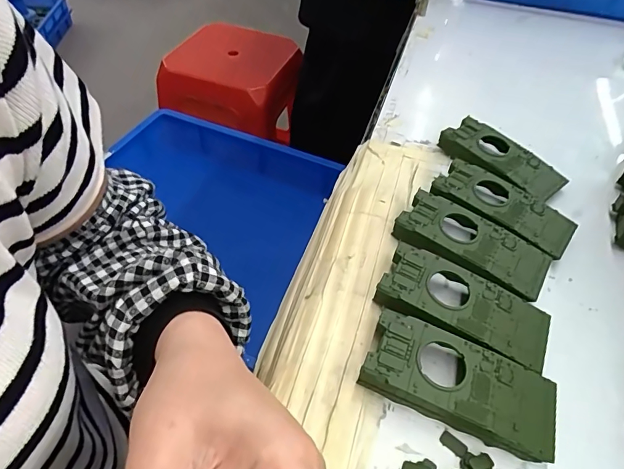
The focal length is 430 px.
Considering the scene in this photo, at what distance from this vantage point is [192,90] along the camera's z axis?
0.962 metres

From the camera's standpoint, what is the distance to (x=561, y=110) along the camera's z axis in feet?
2.832

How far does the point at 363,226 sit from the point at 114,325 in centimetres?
18.1

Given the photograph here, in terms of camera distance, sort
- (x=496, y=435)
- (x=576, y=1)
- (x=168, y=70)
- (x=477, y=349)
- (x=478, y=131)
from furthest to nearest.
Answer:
(x=168, y=70)
(x=576, y=1)
(x=478, y=131)
(x=477, y=349)
(x=496, y=435)

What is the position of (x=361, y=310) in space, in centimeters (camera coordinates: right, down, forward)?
(3.2, 4.8, 27.3)

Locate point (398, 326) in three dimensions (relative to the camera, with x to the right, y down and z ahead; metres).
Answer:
(0.050, 0.053, 0.248)

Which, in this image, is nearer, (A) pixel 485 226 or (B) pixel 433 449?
(B) pixel 433 449

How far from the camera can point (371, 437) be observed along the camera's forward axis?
0.754 feet

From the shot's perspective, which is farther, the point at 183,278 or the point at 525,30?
the point at 525,30

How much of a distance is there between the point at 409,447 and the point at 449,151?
10.17 inches

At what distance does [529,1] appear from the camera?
63.0cm

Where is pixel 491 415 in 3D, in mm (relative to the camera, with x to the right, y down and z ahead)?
(94, 94, 224)

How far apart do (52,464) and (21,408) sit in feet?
0.161

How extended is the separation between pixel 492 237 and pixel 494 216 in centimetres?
2.3

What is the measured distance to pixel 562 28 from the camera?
0.650m

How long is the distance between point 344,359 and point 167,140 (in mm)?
656

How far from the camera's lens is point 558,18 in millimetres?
633

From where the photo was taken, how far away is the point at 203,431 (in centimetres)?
16.1

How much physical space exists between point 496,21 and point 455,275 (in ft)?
1.872

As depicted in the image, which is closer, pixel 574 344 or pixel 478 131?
pixel 574 344

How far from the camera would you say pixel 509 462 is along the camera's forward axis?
8.84 inches

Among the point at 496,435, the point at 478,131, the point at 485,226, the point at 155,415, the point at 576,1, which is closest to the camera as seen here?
the point at 155,415

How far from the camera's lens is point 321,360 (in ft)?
0.818
